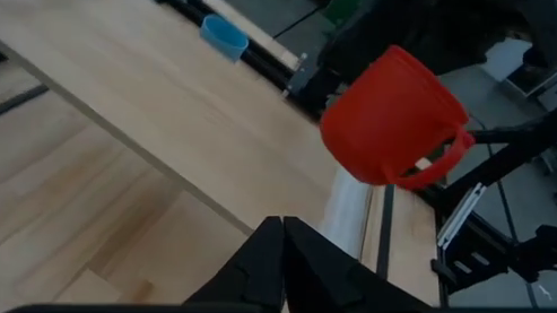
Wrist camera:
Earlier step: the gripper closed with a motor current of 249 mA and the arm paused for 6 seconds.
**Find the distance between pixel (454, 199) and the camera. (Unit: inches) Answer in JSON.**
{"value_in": 32.7}

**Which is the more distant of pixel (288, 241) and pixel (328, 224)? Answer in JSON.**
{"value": "pixel (328, 224)"}

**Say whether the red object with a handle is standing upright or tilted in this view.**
It looks tilted in this view.

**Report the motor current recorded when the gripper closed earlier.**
The motor current was 249 mA.

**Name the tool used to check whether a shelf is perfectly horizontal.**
A spirit level

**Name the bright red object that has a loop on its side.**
A red mug

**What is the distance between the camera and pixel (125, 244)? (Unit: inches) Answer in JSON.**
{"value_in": 14.7}

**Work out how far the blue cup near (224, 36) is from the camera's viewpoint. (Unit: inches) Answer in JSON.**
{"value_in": 23.9}

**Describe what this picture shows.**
A wrist or gripper camera view shows a red mug and a small blue container near light wooden surfaces, with black equipment and a grey floor in the background.

